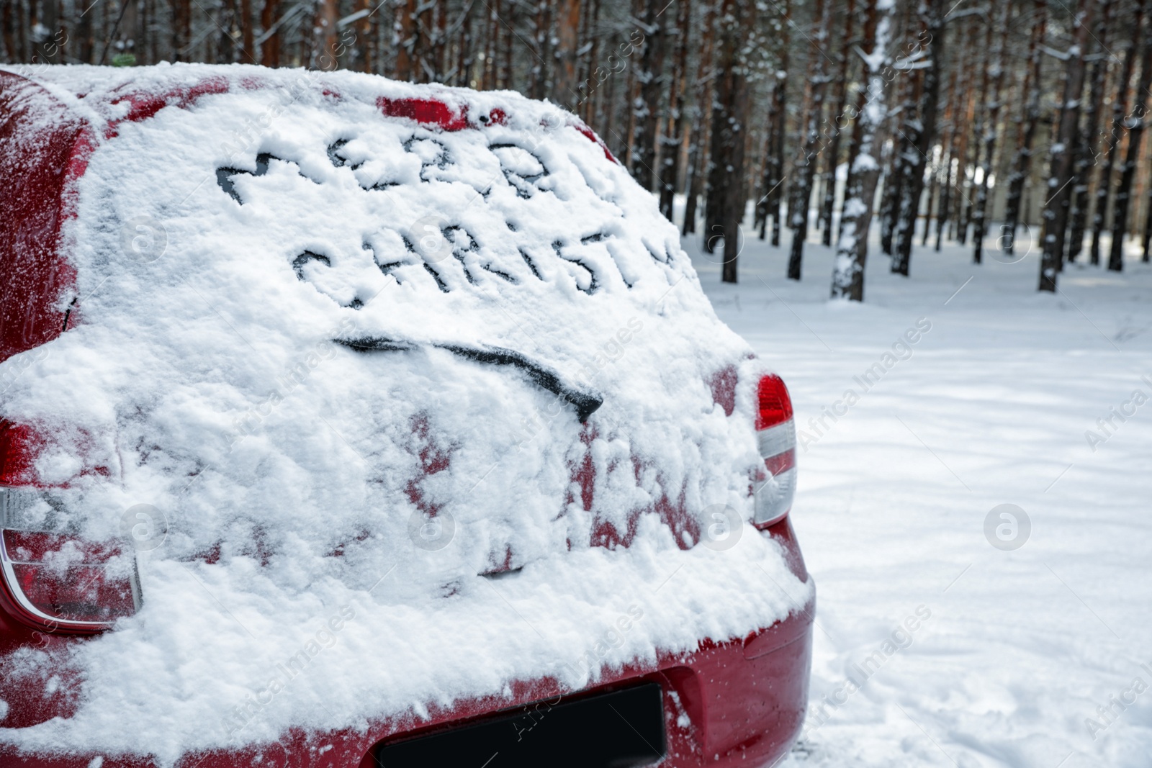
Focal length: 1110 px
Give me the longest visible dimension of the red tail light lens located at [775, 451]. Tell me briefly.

The estimated length of the red tail light lens located at [775, 451] is 0.36 m.

